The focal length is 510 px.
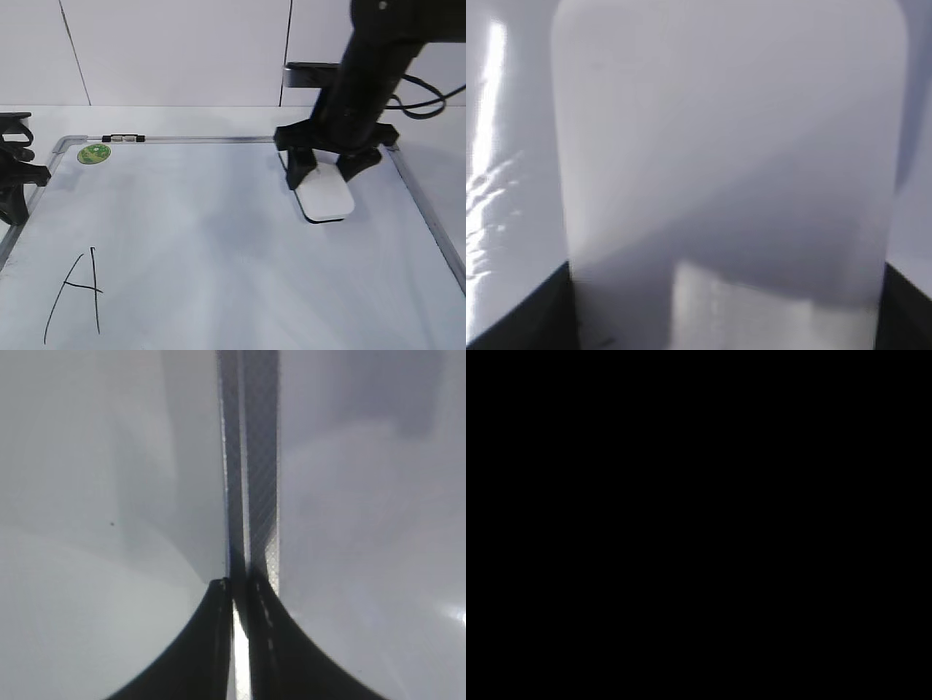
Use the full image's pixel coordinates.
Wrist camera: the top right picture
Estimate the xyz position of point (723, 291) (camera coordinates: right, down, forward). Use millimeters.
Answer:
(5, 24, 105)

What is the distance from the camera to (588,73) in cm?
9.5

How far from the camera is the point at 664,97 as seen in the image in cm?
9.4

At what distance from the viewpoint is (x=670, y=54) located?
92mm

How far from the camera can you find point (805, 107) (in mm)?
94

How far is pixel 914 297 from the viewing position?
0.094 metres

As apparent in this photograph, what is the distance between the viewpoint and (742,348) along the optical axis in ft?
0.359

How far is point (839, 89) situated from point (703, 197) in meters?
0.032

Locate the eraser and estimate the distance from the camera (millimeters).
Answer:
[727, 106], 94 millimeters

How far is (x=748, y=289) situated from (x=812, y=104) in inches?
1.56

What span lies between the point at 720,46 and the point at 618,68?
0.74 inches

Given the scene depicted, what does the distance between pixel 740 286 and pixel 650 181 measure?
2.8cm

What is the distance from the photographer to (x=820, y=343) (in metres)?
0.107

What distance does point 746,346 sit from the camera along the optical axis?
109 millimetres

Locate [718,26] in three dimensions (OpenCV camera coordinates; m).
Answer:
(0.003, -0.026, 0.091)
